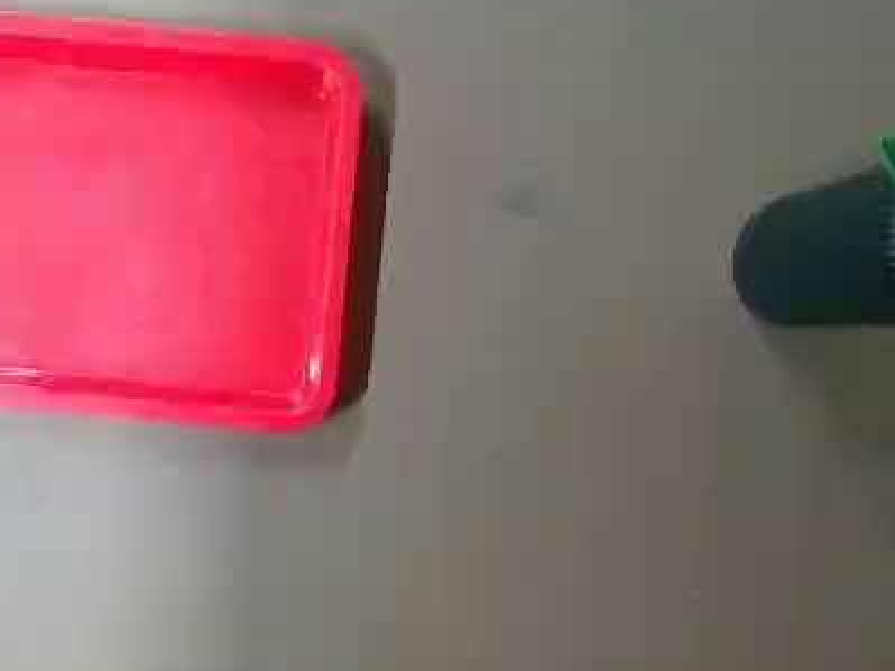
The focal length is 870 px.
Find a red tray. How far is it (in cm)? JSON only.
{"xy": [113, 205], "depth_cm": 62.0}
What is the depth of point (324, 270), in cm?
60.5
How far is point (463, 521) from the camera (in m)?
0.654
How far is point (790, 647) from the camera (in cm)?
66.7
